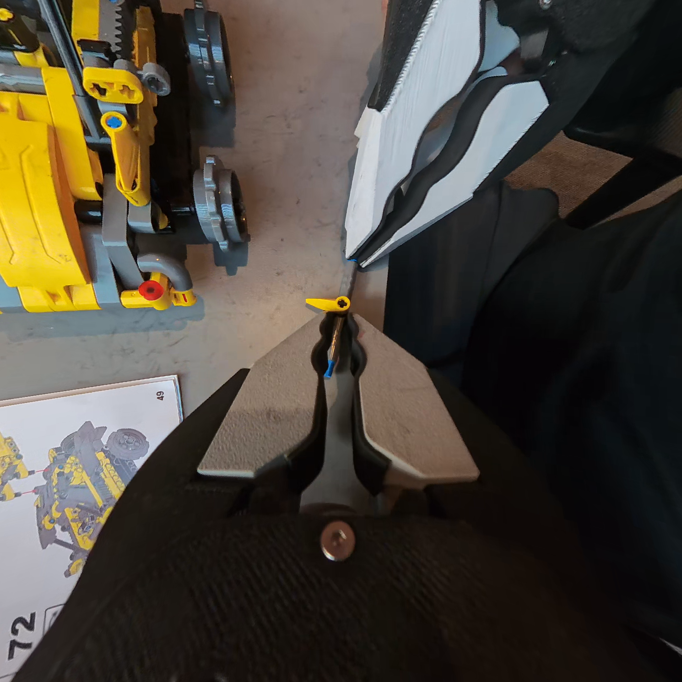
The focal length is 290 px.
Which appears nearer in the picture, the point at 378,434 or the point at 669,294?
the point at 378,434

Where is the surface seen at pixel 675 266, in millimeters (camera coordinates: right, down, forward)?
(195, -44, 167)

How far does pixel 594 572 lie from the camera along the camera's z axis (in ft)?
0.63

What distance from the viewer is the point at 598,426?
17.3 cm

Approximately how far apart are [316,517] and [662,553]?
0.719 ft

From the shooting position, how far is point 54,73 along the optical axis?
93 millimetres

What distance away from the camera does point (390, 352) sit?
10.2cm

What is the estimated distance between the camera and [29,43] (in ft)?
0.29

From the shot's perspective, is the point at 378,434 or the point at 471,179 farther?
the point at 471,179

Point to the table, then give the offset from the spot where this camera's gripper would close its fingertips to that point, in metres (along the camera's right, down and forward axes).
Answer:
[295,147], offset (-0.026, -0.097, 0.013)

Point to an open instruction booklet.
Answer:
(74, 461)

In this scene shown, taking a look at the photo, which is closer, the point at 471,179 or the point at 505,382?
the point at 471,179

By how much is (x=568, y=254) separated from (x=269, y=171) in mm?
246

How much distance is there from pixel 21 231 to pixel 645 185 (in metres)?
0.56

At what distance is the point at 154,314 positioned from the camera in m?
0.14

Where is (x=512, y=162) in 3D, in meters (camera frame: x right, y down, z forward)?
(0.078, -0.081, 0.131)

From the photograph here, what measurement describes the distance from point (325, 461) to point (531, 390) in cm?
17.0

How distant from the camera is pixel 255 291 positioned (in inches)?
5.92

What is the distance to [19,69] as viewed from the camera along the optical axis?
91 millimetres

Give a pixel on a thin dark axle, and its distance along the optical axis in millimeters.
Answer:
(350, 282), 159 millimeters
